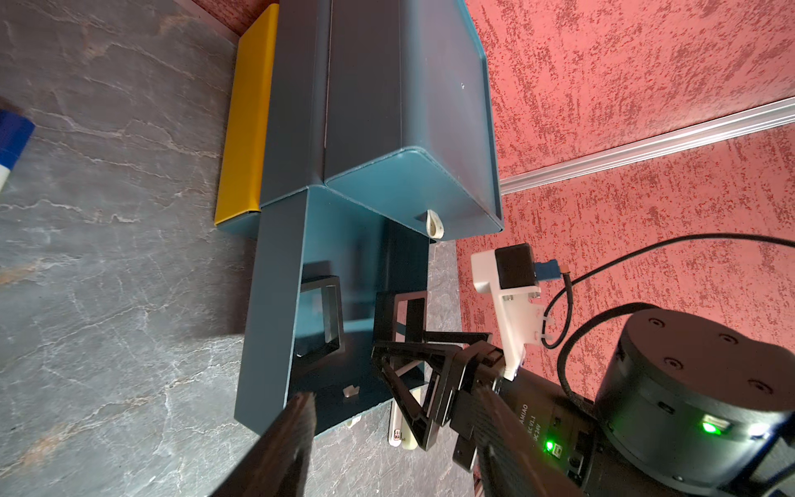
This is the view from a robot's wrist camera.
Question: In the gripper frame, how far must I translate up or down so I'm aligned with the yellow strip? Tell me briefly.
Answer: Roughly 2.5 in up.

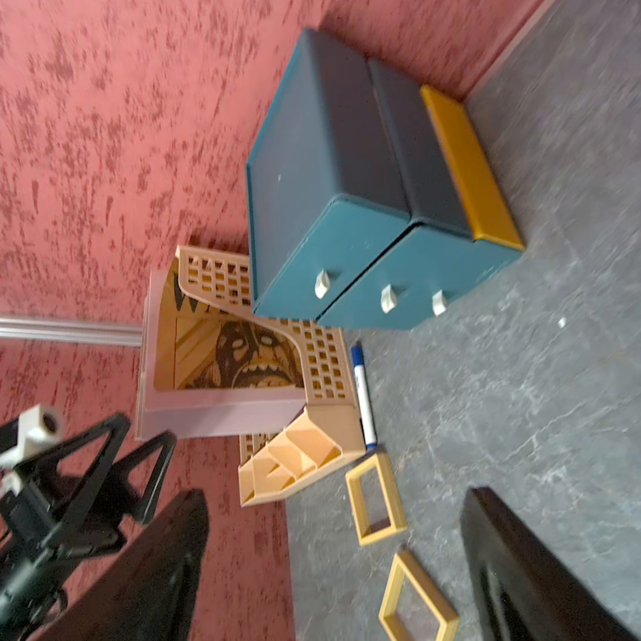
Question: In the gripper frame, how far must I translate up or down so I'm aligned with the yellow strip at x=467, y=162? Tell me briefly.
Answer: Roughly 1.2 in up.

